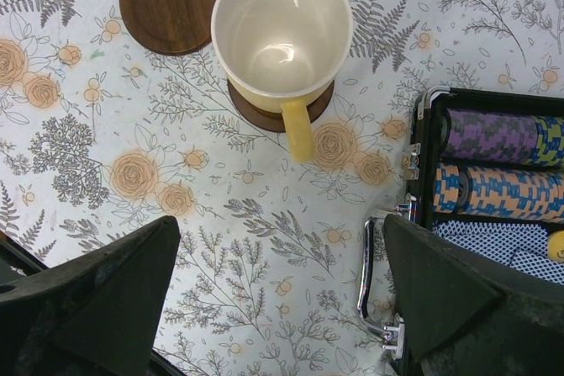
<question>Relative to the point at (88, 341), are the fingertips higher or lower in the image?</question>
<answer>The fingertips are higher in the image.</answer>
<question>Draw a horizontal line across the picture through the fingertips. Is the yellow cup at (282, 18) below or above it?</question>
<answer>In the picture, the yellow cup at (282, 18) is above the fingertips.</answer>
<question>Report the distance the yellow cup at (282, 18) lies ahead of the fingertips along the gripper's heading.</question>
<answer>17.9 cm ahead.</answer>
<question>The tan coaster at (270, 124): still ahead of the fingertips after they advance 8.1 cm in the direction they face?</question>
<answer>yes</answer>
